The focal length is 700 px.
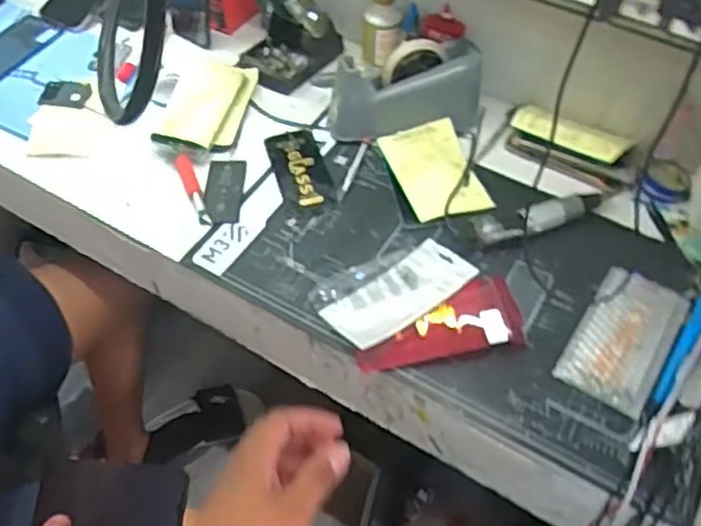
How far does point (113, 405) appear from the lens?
1152mm

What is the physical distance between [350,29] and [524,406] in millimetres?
580

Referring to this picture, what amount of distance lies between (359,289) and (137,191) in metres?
0.305

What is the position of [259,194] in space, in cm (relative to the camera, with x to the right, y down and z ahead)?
(-11.3, -8.5, 86.8)

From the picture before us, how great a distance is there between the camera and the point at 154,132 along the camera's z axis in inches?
35.11

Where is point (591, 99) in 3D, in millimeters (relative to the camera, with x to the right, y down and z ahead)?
(315, -214, 913)

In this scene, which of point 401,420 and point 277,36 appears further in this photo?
point 277,36

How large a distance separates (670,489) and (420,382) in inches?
9.87

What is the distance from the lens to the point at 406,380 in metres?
0.730

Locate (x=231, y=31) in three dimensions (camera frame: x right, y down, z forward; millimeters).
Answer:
(-177, -343, 1033)

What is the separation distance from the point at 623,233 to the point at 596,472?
0.303 meters

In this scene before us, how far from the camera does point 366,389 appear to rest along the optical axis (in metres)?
0.777

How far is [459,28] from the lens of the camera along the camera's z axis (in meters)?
0.928

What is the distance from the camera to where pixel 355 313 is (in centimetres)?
76.1

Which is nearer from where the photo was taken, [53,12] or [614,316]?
[614,316]

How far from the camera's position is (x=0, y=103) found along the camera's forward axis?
973mm

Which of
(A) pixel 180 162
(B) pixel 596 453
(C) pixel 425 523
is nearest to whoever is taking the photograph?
(B) pixel 596 453

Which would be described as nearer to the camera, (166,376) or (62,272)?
(62,272)

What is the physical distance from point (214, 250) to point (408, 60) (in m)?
0.342

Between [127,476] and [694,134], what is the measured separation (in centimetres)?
98.6

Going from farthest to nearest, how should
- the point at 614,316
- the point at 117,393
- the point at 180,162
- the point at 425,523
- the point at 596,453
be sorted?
the point at 425,523, the point at 117,393, the point at 180,162, the point at 614,316, the point at 596,453

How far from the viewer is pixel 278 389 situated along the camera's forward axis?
57.99 inches

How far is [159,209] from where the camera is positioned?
2.769 ft
